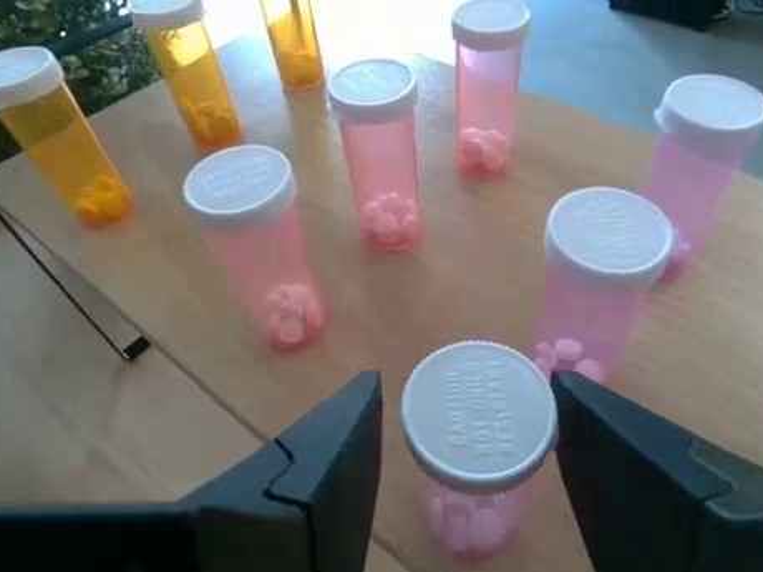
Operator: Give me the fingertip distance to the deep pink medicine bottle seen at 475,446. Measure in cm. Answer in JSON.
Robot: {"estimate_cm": 2.4}
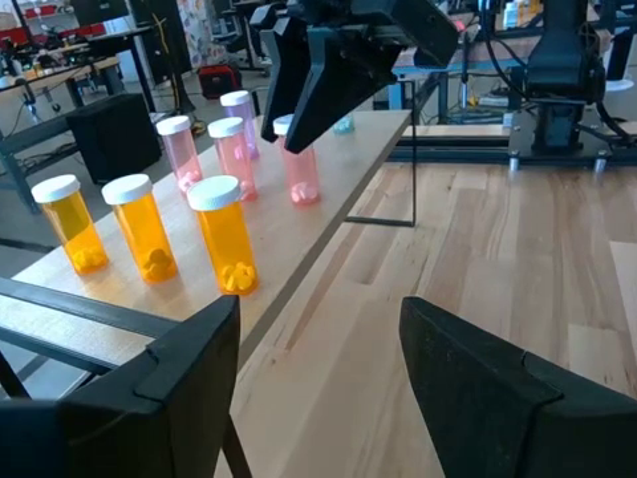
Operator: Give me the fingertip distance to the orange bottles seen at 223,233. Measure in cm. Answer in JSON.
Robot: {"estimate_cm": 12.0}
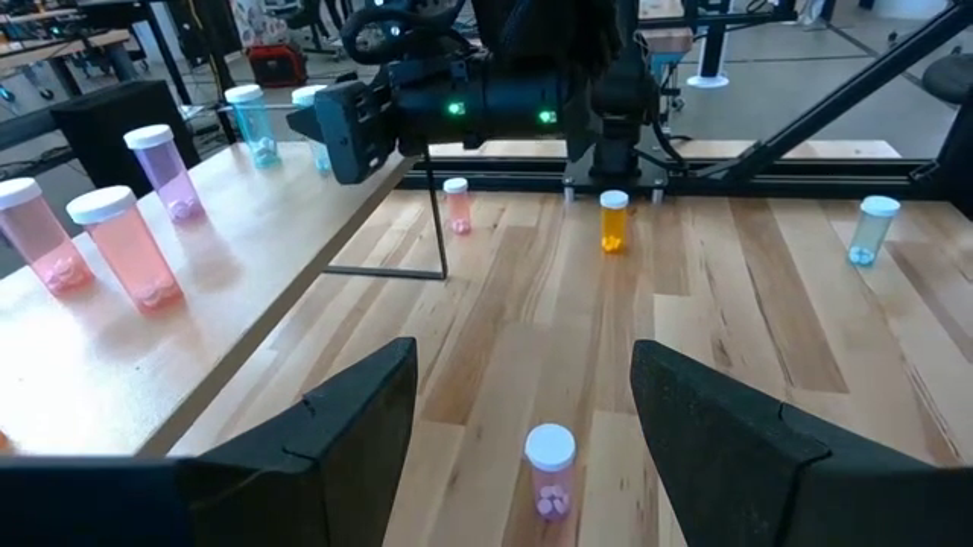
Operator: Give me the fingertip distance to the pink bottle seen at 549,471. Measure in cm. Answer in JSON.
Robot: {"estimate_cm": 18.0}
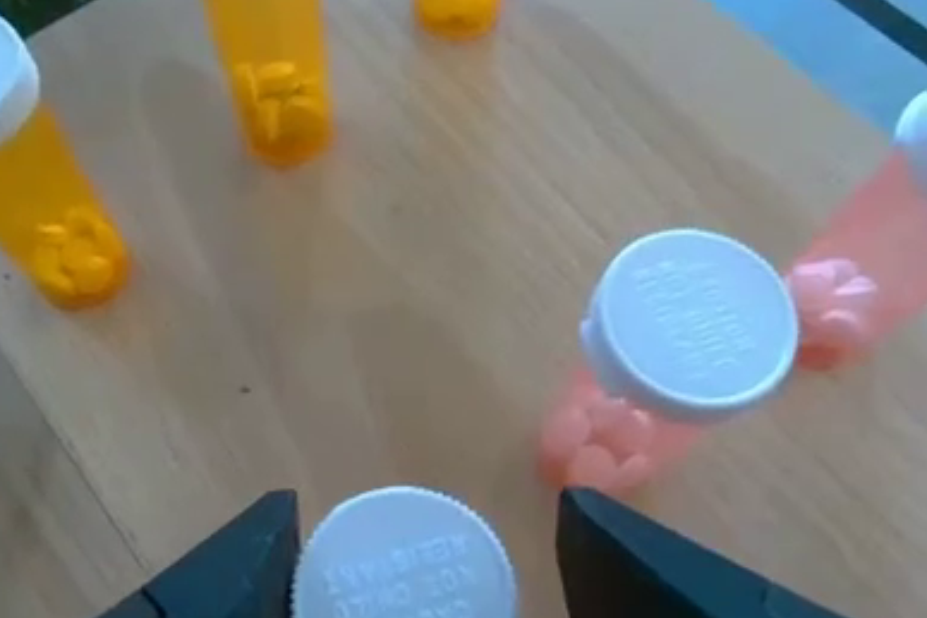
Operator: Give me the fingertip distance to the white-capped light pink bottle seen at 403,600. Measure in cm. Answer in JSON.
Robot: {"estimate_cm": 2.2}
